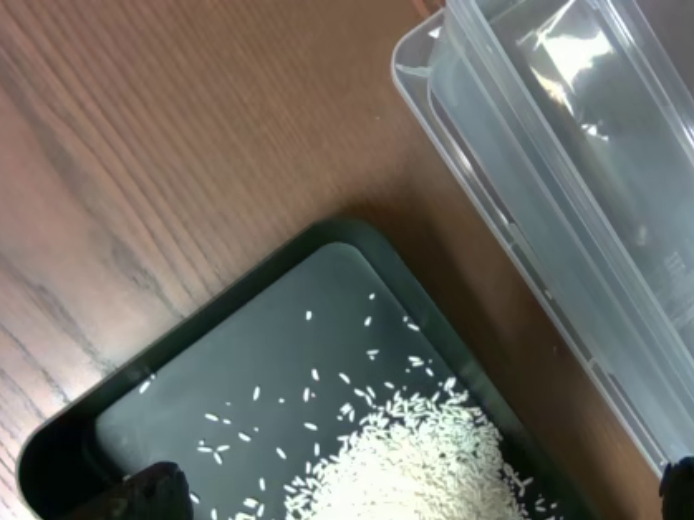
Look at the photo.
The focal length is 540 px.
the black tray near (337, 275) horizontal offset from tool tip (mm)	left by 44
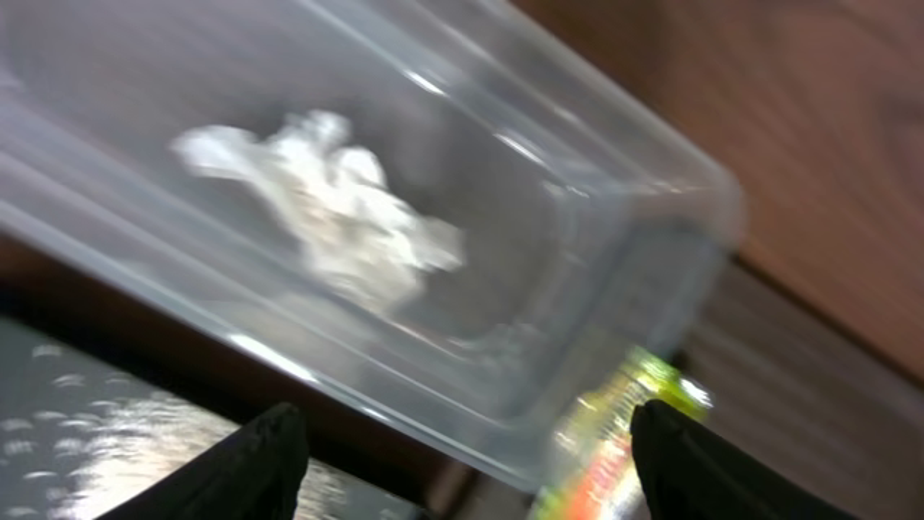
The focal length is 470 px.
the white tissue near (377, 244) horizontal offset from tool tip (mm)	left by 45
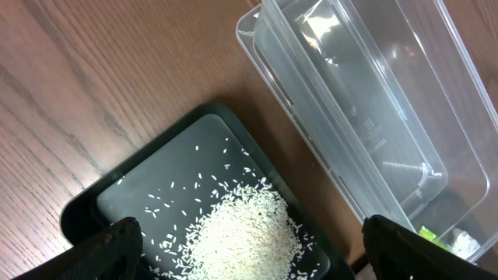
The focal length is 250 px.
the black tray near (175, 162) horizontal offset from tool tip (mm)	left by 81
